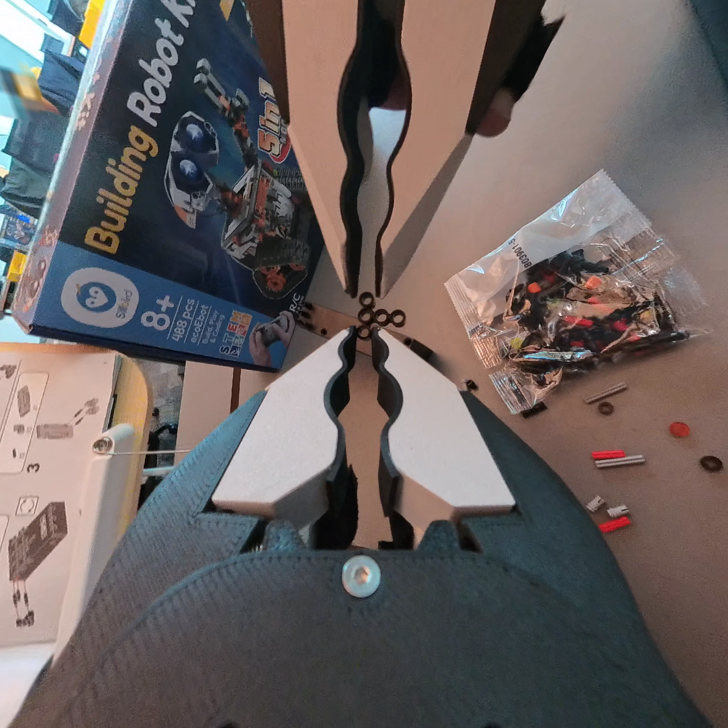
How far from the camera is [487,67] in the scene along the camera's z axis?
0.286ft

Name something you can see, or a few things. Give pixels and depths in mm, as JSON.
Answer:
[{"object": "parts bag", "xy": [583, 315], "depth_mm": 200}, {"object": "kit box", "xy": [157, 216], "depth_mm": 238}, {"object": "table", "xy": [590, 118], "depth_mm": 228}]

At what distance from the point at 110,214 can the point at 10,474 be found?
191mm

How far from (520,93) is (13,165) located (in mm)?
4208

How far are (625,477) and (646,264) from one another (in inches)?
5.09

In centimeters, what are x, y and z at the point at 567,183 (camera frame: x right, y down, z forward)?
(15.3, -13.6, 23.0)

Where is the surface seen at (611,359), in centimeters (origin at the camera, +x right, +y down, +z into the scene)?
(15.6, -0.3, 19.2)

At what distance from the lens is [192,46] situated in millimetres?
224

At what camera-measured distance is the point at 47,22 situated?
3274 mm

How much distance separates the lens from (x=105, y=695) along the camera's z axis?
0.125ft

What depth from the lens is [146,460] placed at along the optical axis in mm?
1224

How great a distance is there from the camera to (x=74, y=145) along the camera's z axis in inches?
8.25

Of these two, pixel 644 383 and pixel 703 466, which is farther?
pixel 644 383

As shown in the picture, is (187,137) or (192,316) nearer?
(187,137)

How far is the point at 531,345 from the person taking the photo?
8.44 inches

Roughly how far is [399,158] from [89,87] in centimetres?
25.4

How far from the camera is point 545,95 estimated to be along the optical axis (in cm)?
25.2
